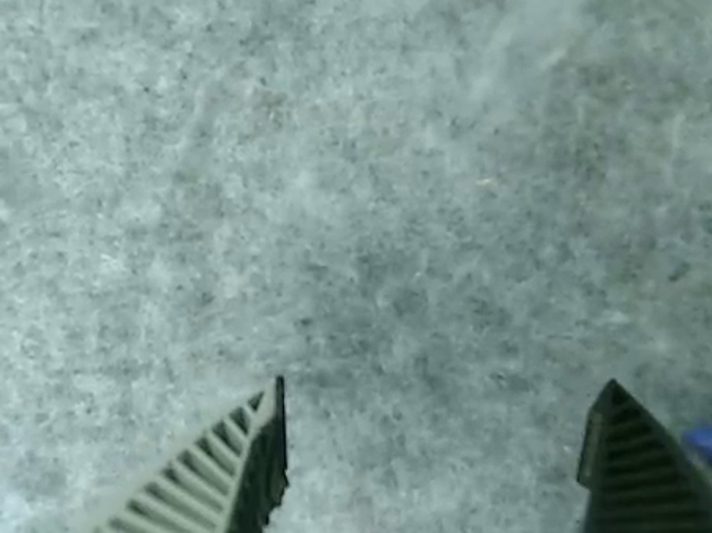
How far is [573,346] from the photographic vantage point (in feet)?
0.450

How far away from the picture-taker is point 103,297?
138 mm

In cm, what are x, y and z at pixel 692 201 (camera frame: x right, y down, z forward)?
(6.3, -1.2, 13.5)

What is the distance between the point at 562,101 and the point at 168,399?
9.4 centimetres

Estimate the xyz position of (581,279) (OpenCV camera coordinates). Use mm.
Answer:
(43, 3, 136)

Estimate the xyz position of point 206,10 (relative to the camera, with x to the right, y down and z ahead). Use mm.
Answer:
(-27, -46, 133)

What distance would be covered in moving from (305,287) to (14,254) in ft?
0.182

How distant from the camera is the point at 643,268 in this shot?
13.6cm

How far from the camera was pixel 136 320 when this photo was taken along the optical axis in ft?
0.453

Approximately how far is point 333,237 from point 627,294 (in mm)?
57

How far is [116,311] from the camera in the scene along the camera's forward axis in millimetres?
138

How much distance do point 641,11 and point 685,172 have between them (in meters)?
0.031

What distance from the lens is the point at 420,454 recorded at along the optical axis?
0.139m

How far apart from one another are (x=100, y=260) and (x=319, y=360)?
4.6 cm

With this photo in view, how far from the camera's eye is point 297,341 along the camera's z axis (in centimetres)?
13.8

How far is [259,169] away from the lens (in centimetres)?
13.5

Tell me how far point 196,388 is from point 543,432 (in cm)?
6.9

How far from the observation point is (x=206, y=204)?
0.446 feet
